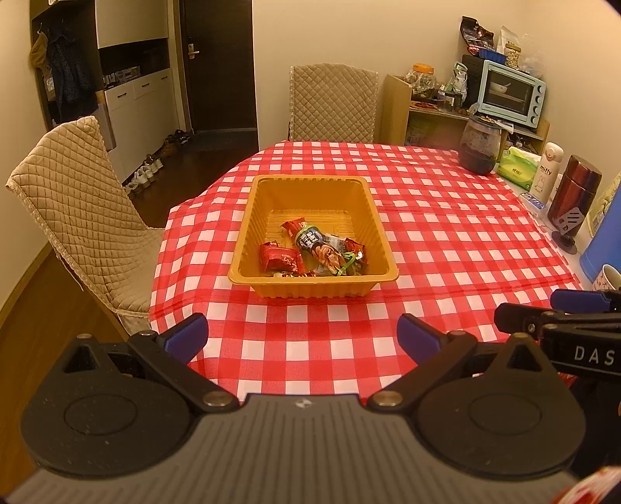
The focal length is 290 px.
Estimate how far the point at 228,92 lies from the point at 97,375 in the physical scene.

3414 millimetres

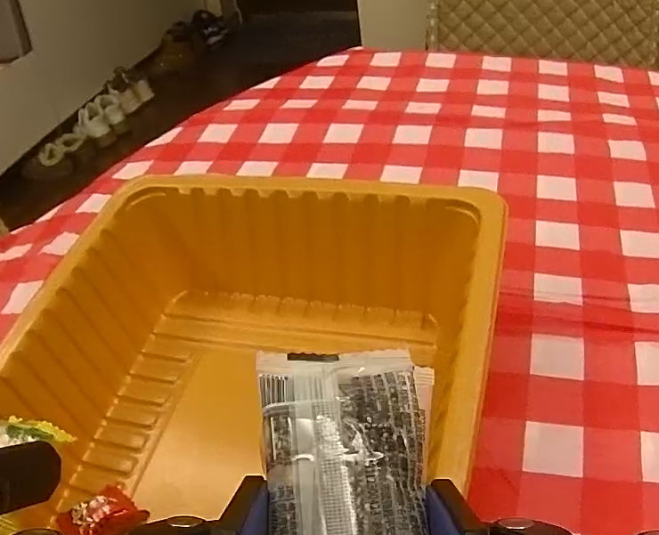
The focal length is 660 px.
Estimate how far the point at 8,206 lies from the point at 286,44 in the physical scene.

1437 millimetres

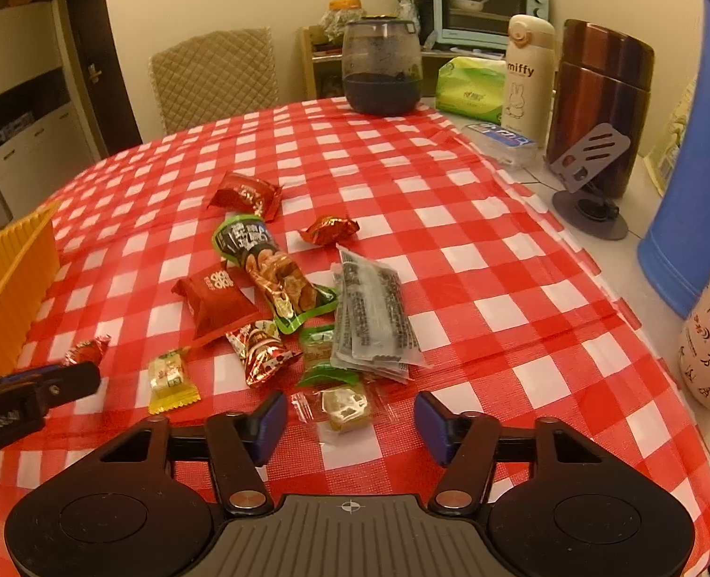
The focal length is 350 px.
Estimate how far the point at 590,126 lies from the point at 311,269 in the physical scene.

336 millimetres

